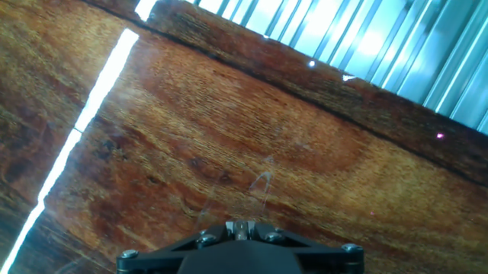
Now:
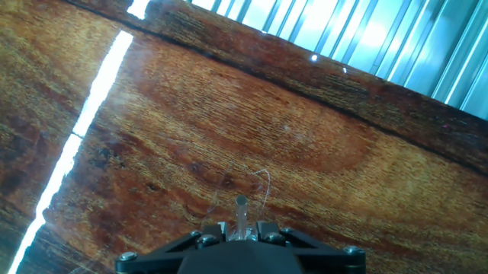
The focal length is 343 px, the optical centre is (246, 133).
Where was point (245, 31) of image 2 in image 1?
[249, 35]
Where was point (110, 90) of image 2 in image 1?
[115, 85]
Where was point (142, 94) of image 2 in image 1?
[147, 90]
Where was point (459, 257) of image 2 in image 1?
[444, 259]
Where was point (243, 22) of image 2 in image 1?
[247, 26]
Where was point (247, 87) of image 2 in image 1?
[247, 88]
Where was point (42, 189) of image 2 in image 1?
[45, 177]
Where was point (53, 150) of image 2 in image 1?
[59, 140]
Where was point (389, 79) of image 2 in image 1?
[383, 86]
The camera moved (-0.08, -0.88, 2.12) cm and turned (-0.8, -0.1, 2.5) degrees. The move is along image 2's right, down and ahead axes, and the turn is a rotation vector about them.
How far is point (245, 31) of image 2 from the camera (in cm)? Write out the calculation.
Same point in image 1: (249, 35)
Lens distortion: small
With the camera's turn undone = (249, 35) rotated by (0.8, 0.1, -2.5) degrees = (245, 30)
Parallax in y = 30 − 31 = -1 px, too small to triangulate
Depth by eye ≈ 48.0 cm
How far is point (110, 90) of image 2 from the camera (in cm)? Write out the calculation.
Same point in image 1: (115, 85)
Lens distortion: small
With the camera's turn undone = (115, 85) rotated by (0.8, 0.1, -2.5) degrees = (113, 86)
Parallax in y = 86 − 90 = -4 px, too small to triangulate
Depth by eye ≈ 50.8 cm
